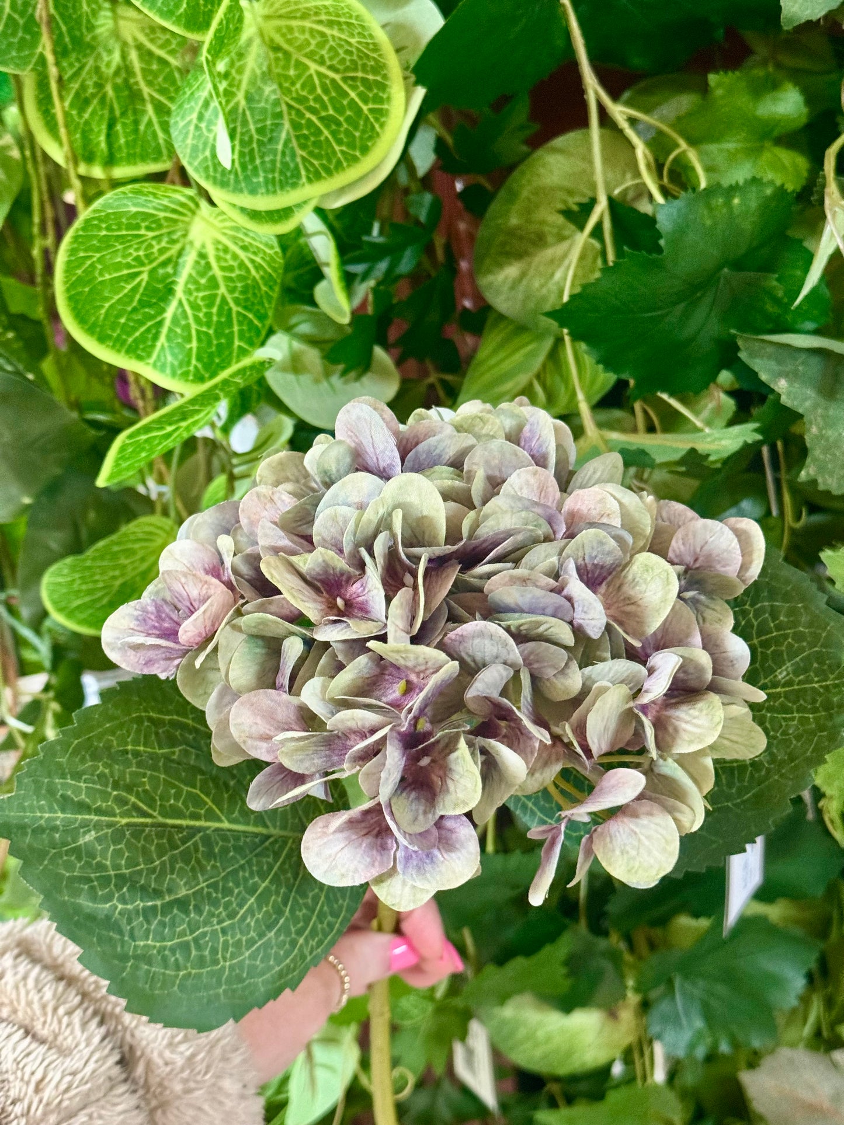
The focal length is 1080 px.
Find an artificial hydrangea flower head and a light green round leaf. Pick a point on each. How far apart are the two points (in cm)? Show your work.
Artificial hydrangea flower head: pixel (458, 646), depth ≈ 27.7 cm
Light green round leaf: pixel (167, 285), depth ≈ 38.4 cm
Difference across the image ≈ 15.7 cm
Depth difference = 38.4 - 27.7 = 10.7 cm
Distance = sqrt(difference across the image^2 + depth difference^2) = sqrt(15.7^2 + 10.7^2) = 19.0 cm
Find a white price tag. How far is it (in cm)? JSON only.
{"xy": [743, 880], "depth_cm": 44.2}
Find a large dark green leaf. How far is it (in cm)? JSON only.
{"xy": [690, 288], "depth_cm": 39.0}
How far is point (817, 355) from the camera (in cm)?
38.2
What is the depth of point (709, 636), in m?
0.300
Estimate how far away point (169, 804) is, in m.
0.350
